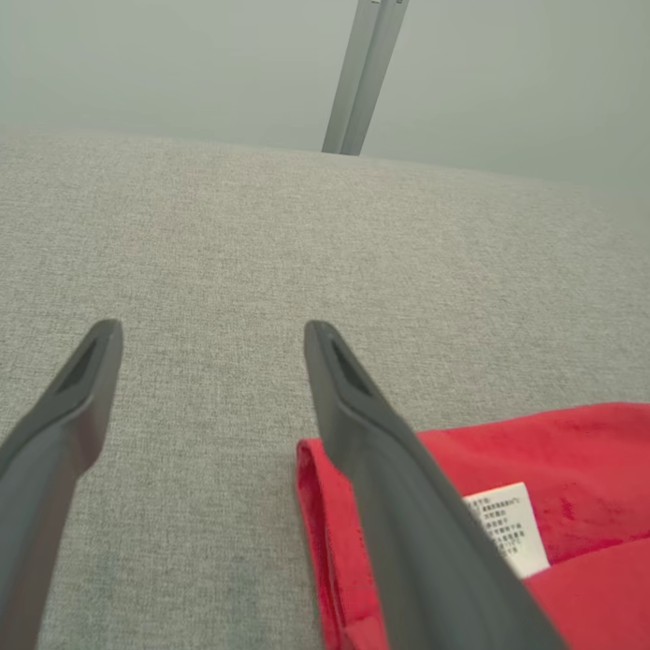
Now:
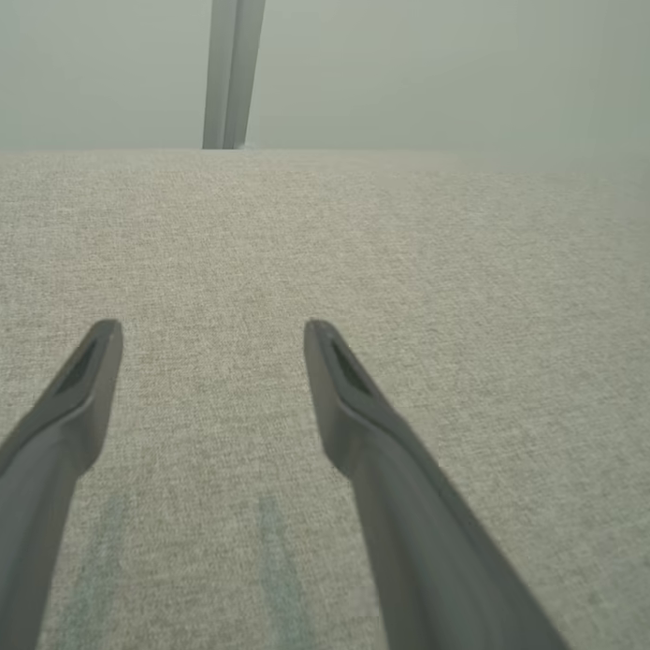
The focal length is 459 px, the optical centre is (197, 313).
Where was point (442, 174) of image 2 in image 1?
[539, 196]
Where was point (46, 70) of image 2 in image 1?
[197, 76]
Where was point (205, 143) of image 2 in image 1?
[322, 150]
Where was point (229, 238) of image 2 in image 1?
[351, 218]
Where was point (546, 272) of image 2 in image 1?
[612, 279]
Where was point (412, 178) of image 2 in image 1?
[511, 195]
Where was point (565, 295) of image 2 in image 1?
[624, 297]
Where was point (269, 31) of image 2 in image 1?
[399, 58]
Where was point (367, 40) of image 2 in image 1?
[492, 73]
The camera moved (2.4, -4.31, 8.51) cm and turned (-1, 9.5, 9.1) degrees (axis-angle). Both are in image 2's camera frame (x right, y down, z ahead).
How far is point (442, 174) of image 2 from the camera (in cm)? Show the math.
Same point in image 1: (539, 196)
Lens distortion: too large to triangulate
Depth: about 32.9 cm
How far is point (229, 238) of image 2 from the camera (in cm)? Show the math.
Same point in image 1: (351, 218)
Lens distortion: small
Without the rotation = (351, 218) rotated by (1, -9.5, -9.1) degrees = (254, 197)
Disparity in y = 197 - 238 = -41 px
Pixels from centre = 197 - 313 = -116 px
Depth = (focal length * move down - pixels from centre * move ahead) / disparity = (459 * (-4.31) - (-116) * 8.51) / (-41) = (-1978.29 - (-987.16)) / (-41) = -991.13 / (-41) = 24.2 cm
